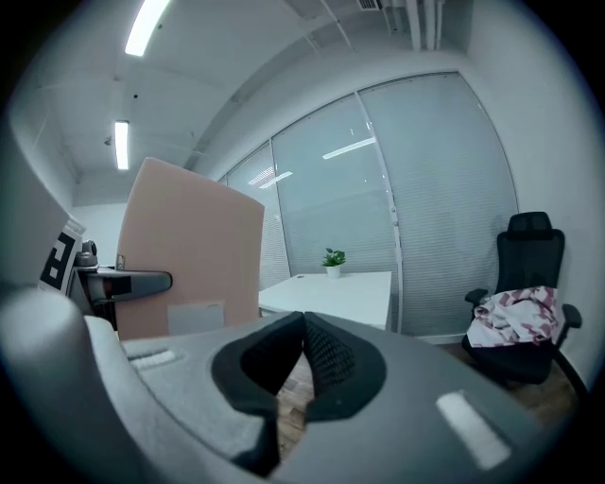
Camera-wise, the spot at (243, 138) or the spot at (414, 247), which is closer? The spot at (414, 247) is nearer the lens.
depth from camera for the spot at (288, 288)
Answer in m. 0.93 m.
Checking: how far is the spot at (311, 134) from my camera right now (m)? The camera is 1.26 m from the spot at (311, 134).
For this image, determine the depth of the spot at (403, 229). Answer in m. 0.95 m or so.
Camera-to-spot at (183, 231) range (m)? 0.17 m, roughly.
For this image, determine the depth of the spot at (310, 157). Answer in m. Roughly 1.30 m.
